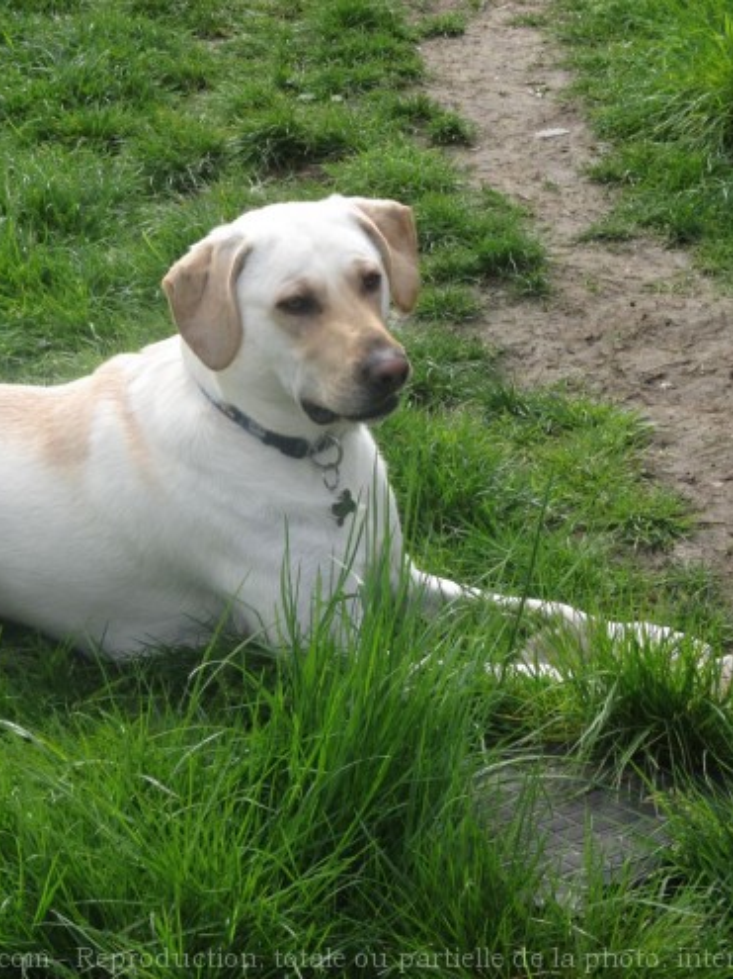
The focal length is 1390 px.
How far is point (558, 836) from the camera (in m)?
2.637
